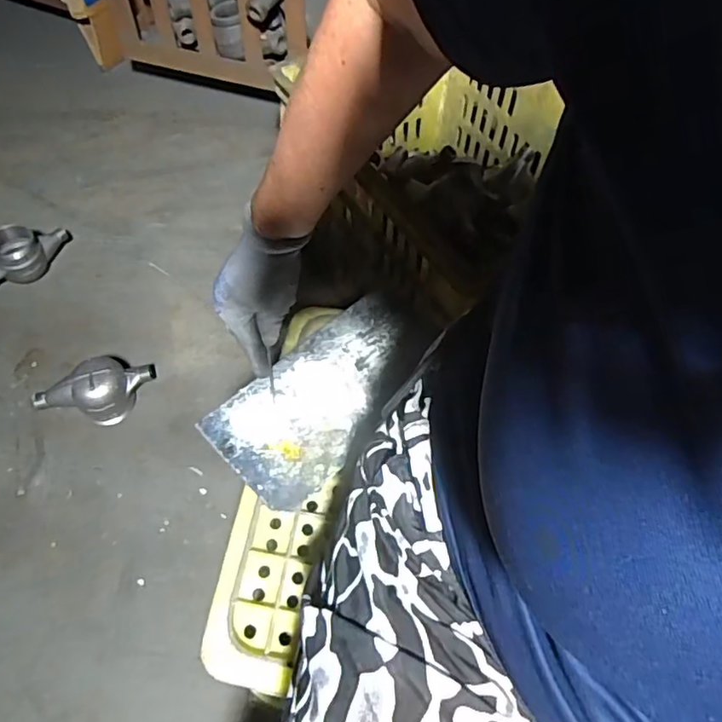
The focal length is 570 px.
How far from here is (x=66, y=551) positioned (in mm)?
757

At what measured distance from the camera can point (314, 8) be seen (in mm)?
1009

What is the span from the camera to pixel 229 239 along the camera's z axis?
106.0 cm

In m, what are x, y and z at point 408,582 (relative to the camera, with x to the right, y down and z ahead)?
(0.025, 0.117, 0.312)

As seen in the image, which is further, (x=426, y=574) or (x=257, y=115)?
(x=257, y=115)

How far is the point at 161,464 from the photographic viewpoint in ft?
2.68

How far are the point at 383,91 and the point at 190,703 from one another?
2.214 feet

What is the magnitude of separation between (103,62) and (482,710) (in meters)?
1.47

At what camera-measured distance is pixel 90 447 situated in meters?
0.83

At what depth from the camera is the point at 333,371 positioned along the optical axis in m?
0.54

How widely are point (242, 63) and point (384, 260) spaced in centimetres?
59.7

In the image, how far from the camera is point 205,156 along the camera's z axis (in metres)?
1.16

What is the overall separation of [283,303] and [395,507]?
0.662 feet

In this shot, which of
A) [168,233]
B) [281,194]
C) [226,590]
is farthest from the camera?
[168,233]

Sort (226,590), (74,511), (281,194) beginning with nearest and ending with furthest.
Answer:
1. (281,194)
2. (226,590)
3. (74,511)

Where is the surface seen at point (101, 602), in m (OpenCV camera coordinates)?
(-0.330, 0.304, 0.726)

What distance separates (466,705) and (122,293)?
88.7 centimetres

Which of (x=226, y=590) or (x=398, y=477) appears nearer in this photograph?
(x=398, y=477)

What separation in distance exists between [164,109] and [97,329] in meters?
0.56

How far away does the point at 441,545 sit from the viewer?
0.32 metres

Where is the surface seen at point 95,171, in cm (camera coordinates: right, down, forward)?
(-52.8, -37.7, 110.4)

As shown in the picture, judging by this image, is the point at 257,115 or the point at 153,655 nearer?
the point at 153,655

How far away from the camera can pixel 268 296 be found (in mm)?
452
